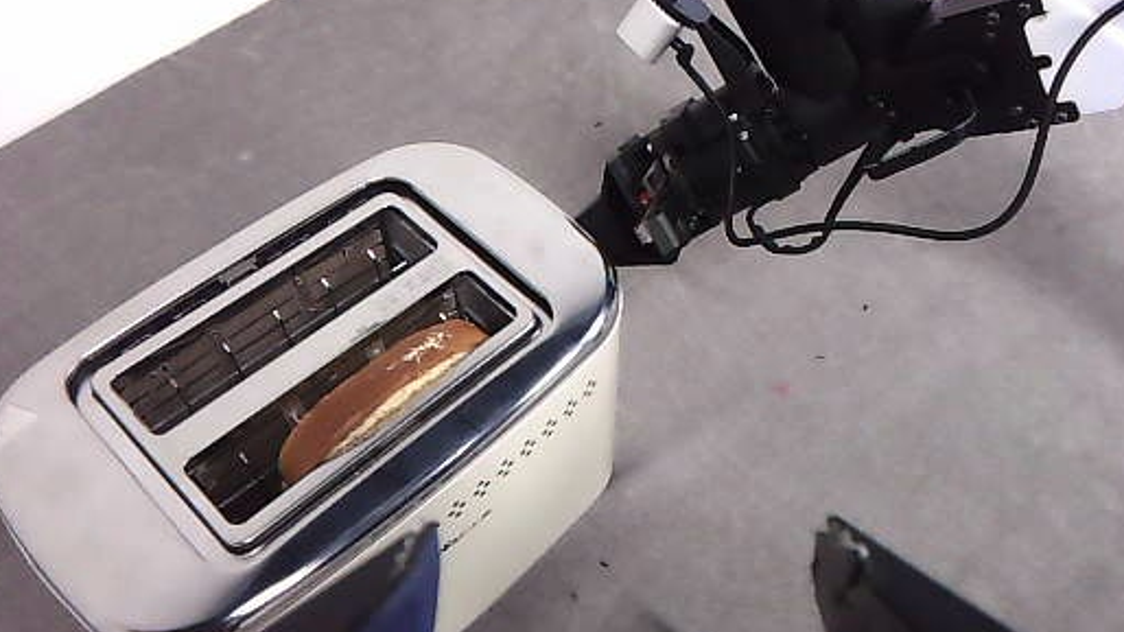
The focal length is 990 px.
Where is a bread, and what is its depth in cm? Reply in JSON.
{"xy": [348, 416], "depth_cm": 39.5}
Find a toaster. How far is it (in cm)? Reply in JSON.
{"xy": [130, 449], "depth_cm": 38.2}
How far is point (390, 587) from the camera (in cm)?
10.9
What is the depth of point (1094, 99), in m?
0.440
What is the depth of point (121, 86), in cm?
74.5
